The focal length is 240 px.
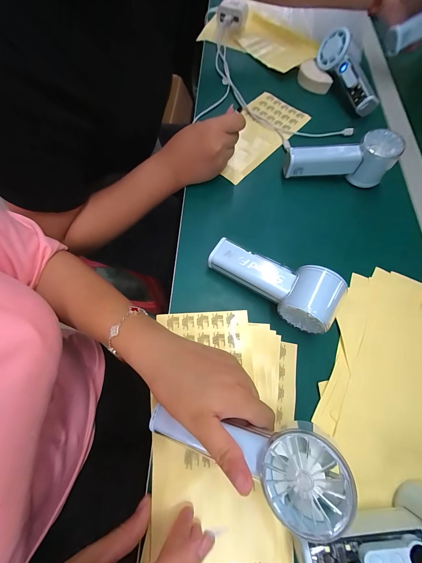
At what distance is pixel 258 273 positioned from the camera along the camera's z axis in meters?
0.274

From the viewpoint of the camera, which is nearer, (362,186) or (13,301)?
(13,301)

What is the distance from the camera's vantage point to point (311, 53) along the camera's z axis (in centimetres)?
48.5

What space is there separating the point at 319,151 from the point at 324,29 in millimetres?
383

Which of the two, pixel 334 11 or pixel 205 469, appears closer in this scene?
pixel 205 469

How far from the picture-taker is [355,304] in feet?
0.993

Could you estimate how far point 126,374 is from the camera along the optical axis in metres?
0.454

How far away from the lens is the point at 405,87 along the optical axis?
3.158 feet

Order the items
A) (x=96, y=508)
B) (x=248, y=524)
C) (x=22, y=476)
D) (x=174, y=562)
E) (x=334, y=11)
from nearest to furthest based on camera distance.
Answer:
(x=174, y=562), (x=22, y=476), (x=248, y=524), (x=96, y=508), (x=334, y=11)

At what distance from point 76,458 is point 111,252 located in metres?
0.336

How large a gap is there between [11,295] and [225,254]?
205 mm

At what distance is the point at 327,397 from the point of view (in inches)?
10.07

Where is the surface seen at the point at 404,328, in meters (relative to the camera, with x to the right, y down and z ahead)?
(0.242, 0.058, 0.301)

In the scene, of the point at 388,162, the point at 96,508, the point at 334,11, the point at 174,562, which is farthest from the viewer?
the point at 334,11

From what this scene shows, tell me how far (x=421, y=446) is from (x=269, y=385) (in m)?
0.173

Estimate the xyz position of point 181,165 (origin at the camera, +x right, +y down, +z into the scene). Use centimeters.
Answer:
(-4.0, -15.7, 32.5)

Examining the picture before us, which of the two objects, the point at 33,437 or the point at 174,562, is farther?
the point at 33,437

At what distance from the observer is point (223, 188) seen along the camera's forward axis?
364mm

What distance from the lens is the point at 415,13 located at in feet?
1.427

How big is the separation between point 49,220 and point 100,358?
234mm

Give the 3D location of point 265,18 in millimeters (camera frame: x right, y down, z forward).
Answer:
(112, -539, 497)

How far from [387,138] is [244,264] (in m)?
0.279

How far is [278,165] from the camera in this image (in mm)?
389
